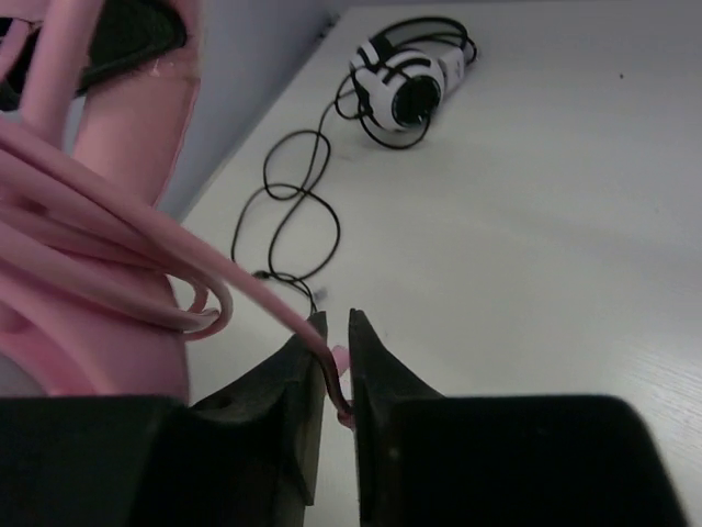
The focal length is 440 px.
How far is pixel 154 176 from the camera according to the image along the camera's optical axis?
20.3 cm

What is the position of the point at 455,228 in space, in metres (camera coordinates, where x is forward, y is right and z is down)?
(0.467, 0.111, -0.041)

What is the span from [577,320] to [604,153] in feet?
0.602

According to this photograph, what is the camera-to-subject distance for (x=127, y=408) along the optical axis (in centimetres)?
3.4

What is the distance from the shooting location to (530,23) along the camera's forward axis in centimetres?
57.2

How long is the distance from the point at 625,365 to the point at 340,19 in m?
0.739

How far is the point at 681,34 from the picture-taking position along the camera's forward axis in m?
0.462

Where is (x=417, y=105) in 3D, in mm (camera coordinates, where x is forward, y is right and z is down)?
(519, 77, -193)

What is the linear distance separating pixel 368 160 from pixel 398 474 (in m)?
0.566

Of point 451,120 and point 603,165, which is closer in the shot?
point 603,165

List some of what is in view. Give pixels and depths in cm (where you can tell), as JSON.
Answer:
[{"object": "black-and-white headphones", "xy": [408, 87], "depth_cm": 49.8}, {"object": "cable", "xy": [247, 288]}]

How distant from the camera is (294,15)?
0.806 meters

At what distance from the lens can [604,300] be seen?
367mm

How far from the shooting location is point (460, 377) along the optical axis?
0.390m

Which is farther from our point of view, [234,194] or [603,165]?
[234,194]

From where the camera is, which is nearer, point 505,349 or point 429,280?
point 505,349

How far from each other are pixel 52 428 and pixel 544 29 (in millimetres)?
670

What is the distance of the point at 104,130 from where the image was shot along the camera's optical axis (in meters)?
0.190
